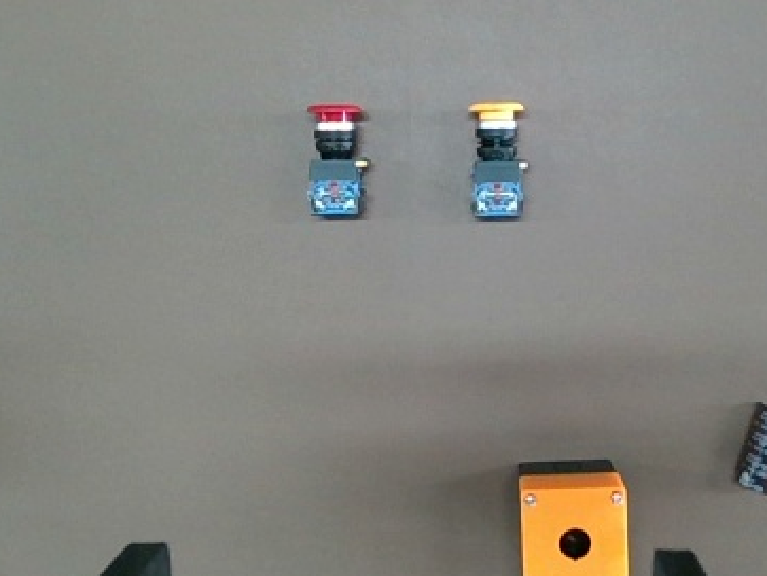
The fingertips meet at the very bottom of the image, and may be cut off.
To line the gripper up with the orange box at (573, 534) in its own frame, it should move 83 mm to the right and 169 mm down.
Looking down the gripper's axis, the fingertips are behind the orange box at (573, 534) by 388 mm.
